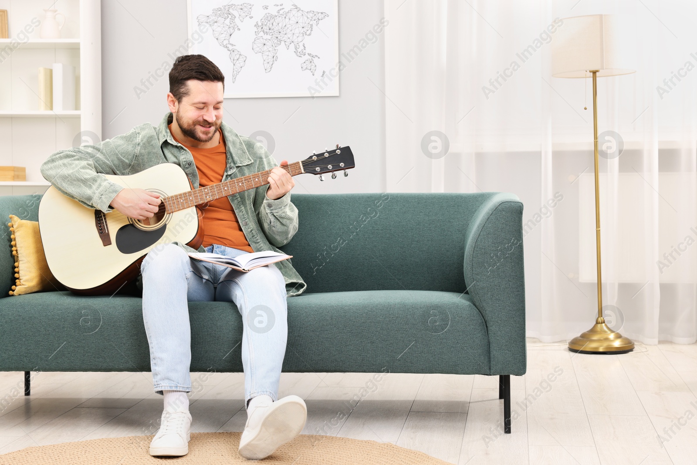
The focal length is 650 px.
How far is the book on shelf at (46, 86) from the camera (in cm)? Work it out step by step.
Endpoints: (45, 67), (45, 110)
True size ≈ 20.7 cm
Apparent size = 110 − 67 = 43 px
Distance from the camera = focal length × true size / apparent size = 650 × 20.7 / 43 = 312.9 cm
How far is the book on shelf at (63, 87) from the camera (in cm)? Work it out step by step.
Endpoints: (63, 64), (63, 110)
True size ≈ 22.3 cm
Apparent size = 110 − 64 = 46 px
Distance from the camera = focal length × true size / apparent size = 650 × 22.3 / 46 = 315.1 cm
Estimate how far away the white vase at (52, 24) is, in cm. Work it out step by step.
Endpoints: (52, 8), (52, 38)
True size ≈ 14.4 cm
Apparent size = 38 − 8 = 30 px
Distance from the camera = focal length × true size / apparent size = 650 × 14.4 / 30 = 312.0 cm
